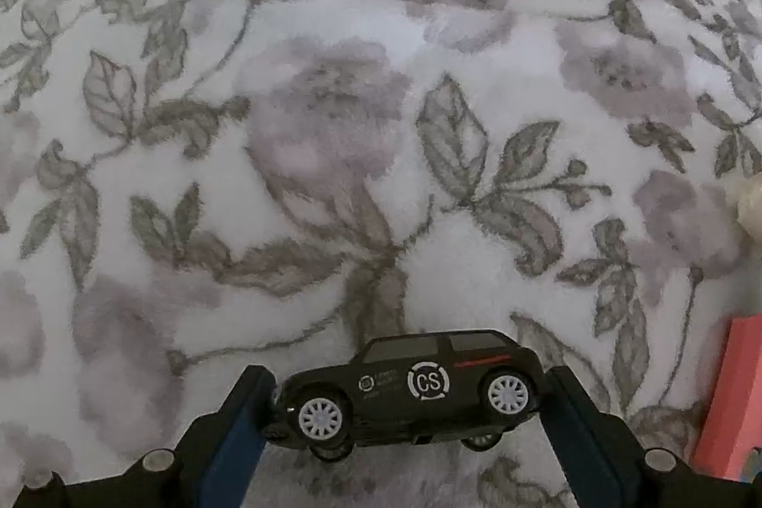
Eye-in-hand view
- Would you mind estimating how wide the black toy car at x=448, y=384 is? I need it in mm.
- I'd estimate 26 mm.
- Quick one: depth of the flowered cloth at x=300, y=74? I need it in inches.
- Approximately 6.1 in.
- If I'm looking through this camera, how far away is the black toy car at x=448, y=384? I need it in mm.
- 98 mm or so.
